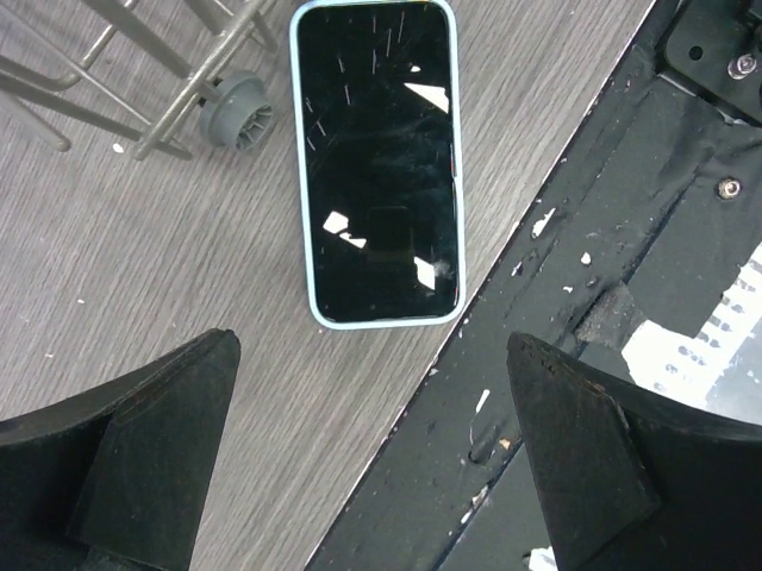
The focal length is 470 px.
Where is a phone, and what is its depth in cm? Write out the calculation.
Position in the image: (379, 167)
Endpoints: (299, 166), (461, 160)
Span in pixels = √((461 − 299)² + (166 − 160)²) = 162 px
Real span ≈ 7.5 cm
Depth = focal length × real span / span in pixels = 470 × 7.5 / 162 = 21.8 cm
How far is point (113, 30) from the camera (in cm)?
22.3
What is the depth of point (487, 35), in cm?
22.0
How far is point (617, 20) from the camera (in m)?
0.218
